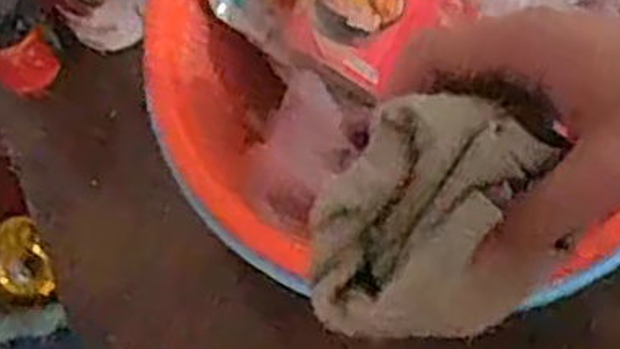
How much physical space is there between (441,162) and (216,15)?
43.3 centimetres

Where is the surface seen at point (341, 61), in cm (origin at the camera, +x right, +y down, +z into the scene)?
(2.2, -7.6, 68.9)

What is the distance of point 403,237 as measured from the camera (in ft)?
1.158

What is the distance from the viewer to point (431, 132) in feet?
1.126

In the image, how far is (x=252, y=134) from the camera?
77.7cm

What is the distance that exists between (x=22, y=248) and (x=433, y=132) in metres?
0.723

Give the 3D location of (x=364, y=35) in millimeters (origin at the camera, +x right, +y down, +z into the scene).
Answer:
(37, -92, 682)

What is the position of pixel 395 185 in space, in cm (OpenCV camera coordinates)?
(2.9, 0.4, 34.5)

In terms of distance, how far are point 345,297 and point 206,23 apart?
1.406 ft

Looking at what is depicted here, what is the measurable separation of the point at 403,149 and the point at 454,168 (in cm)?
1.8

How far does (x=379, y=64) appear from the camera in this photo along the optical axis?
2.249 feet

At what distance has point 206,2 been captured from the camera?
74.0 centimetres

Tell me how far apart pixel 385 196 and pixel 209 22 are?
0.436 metres

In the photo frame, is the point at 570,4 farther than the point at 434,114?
Yes

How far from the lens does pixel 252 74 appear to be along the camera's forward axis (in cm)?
77.5

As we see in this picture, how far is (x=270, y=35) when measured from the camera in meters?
0.773

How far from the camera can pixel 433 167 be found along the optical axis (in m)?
0.344

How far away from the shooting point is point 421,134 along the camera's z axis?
0.344 meters
